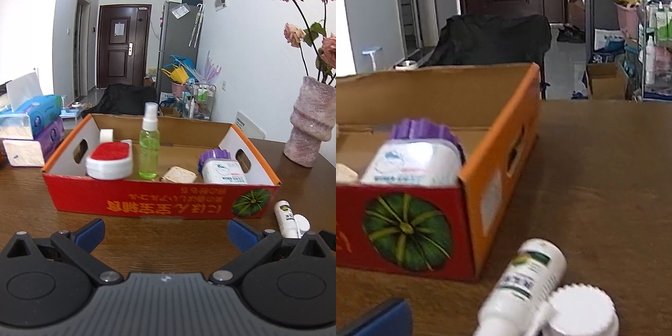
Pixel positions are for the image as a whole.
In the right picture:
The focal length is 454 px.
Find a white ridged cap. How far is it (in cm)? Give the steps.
Pixel: (581, 319)
Endpoints: (548, 313), (618, 331)
Span in pixels = sqrt((618 - 548)**2 + (331 - 313)**2) = 72 px
True span ~ 3.8 cm
Depth = focal length * true span / span in pixels = 454 * 3.8 / 72 = 24.0 cm
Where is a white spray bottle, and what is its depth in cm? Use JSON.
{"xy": [520, 303], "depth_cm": 22.1}
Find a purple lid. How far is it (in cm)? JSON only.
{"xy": [427, 131], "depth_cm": 31.9}
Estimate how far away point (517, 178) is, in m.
0.36
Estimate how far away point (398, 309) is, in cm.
11.5
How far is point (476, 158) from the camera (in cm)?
25.3
